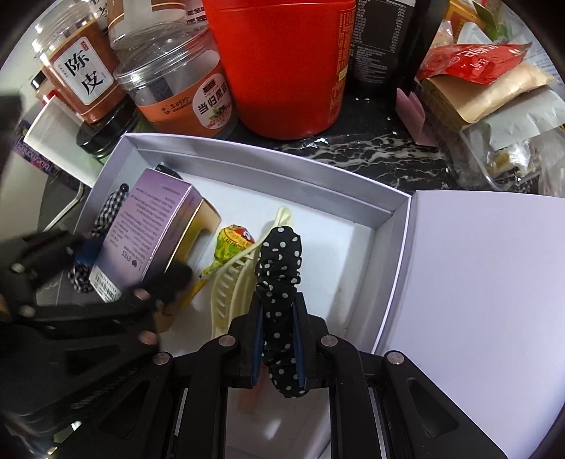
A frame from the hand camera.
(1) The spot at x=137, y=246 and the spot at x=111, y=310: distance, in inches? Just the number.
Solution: 1.9
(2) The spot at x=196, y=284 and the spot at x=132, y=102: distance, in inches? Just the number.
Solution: 6.6
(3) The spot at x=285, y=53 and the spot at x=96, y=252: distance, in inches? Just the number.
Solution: 7.1
